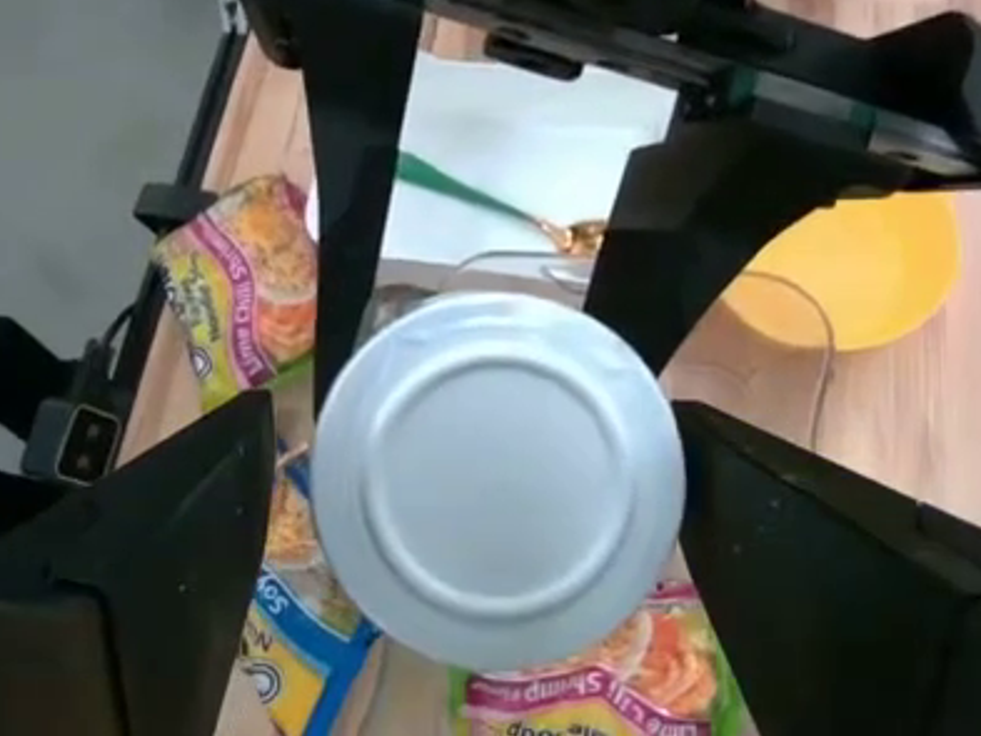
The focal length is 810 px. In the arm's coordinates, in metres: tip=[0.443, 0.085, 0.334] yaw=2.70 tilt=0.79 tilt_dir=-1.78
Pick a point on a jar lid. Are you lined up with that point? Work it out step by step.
Jar lid: at (500, 480)
Going straight down, the gripper lands at: (476, 429)
Gap right in the picture ≈ 0.004 m
Gap up in the picture ≈ -0.009 m
Picture right, in the arm's axes = (cos(yaw), sin(yaw)) = (cos(2.70), sin(2.70)) = (-0.904, 0.427)
Picture up, in the arm's axes = (-sin(yaw), cos(yaw)) = (-0.427, -0.904)
Move = gap right · picture right + gap up · picture up = 0.004 · (-0.904, 0.427) + (-0.009) · (-0.427, -0.904) = (0.000, 0.010) m
New position = tip + move = (0.443, 0.085) + (0.000, 0.010) = (0.443, 0.095) m
Length of the move = √(0.000² + 0.010²) = 0.010 m
Lined up (within 0.02 m)? 0.010 < 0.02, so yes
